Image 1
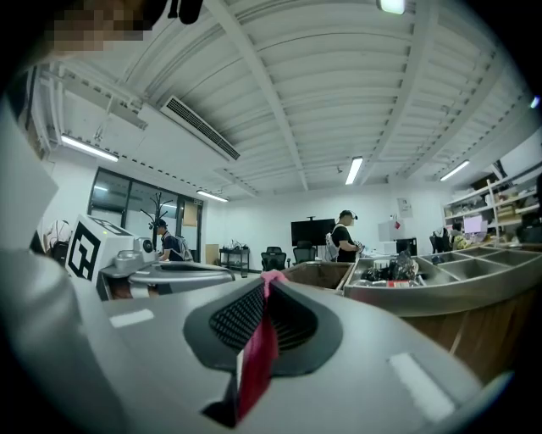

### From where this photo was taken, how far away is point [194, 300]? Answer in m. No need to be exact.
Its depth is about 0.06 m.

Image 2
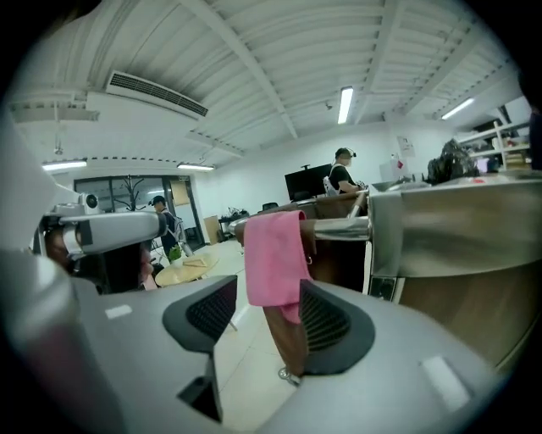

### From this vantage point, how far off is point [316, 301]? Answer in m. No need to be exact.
The camera is 0.07 m from point [316, 301].

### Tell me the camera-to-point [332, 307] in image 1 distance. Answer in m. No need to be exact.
Approximately 0.06 m.

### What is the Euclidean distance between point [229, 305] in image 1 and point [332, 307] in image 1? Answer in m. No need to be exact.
The distance is about 0.06 m.

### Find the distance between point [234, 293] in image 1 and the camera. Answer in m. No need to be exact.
0.07 m, roughly.

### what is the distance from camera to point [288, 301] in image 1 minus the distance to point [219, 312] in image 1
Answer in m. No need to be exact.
0.02 m more distance.

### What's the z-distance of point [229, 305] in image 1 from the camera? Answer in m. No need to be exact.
I'd estimate 0.06 m.

